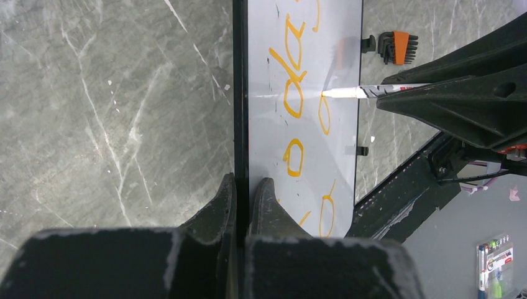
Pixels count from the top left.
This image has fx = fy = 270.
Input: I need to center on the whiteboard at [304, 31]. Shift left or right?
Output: right
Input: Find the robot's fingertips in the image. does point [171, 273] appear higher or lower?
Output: Lower
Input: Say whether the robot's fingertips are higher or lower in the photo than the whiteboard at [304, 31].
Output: Lower
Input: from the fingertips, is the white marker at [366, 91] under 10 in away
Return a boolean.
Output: True
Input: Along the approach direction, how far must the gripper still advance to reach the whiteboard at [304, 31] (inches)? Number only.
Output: 3.8
